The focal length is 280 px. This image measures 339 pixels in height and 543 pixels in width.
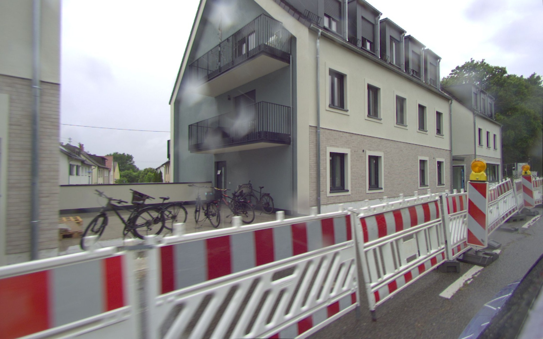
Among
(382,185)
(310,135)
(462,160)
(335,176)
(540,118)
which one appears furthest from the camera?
(540,118)

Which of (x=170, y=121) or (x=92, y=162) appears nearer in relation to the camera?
(x=170, y=121)

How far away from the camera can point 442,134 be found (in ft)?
54.2

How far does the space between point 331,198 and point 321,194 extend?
1.59 ft

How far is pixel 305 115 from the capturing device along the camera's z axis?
9196mm

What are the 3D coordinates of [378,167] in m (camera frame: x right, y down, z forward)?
(4.77, 0.05, 12.06)

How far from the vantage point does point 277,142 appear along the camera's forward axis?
977cm

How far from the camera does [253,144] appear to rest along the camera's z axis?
10.5 meters

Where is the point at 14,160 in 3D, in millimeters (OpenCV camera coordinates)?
(-4028, -89, 4459)

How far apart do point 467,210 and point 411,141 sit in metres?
9.87

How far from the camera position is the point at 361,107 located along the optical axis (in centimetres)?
1101

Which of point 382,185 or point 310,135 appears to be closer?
point 310,135

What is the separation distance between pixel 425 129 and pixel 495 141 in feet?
51.4

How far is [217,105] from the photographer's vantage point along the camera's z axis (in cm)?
1437

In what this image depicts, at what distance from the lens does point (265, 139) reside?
9.46m

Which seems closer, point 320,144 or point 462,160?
point 320,144

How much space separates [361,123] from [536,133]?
39.4 m

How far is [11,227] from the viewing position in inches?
174

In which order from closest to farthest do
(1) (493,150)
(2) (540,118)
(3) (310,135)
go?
(3) (310,135)
(1) (493,150)
(2) (540,118)

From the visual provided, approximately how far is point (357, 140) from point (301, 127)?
275 centimetres

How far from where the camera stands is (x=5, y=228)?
4342 millimetres

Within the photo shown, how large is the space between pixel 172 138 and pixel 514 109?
41.4 m

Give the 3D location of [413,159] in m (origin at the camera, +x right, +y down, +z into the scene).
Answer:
(7.18, -0.32, 13.86)
